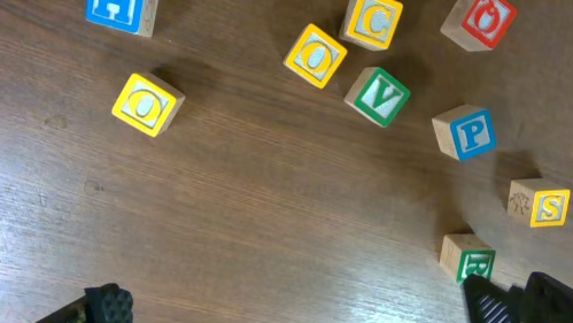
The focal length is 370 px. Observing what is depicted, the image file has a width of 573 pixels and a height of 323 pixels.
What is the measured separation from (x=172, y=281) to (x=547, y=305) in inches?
11.22

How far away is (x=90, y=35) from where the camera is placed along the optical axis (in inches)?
10.27

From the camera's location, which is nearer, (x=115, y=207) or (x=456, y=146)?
(x=456, y=146)

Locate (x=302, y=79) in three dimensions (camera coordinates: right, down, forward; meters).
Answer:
(0.012, -0.059, 0.274)

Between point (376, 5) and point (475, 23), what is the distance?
6.9 centimetres

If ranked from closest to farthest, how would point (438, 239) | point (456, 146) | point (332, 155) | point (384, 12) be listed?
point (384, 12)
point (456, 146)
point (332, 155)
point (438, 239)

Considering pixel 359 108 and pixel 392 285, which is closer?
pixel 359 108

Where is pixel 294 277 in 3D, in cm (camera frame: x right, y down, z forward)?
(0.7, 9.8, 31.3)

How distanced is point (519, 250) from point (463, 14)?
21.4 centimetres

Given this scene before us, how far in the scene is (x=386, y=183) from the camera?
0.296 m

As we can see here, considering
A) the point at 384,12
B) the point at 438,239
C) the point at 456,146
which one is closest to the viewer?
the point at 384,12

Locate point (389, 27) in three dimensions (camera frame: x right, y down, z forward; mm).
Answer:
(67, -87, 239)

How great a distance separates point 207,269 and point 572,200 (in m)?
0.322

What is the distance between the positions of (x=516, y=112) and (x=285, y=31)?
0.194 metres

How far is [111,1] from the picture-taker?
0.749 feet

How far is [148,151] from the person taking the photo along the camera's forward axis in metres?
0.282

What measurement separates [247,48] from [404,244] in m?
0.202

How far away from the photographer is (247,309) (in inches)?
12.52

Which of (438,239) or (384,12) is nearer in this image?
(384,12)

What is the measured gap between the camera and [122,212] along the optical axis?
0.958 ft

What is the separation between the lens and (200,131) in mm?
280

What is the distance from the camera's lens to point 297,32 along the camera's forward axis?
0.266 m

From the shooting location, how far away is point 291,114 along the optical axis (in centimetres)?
27.9
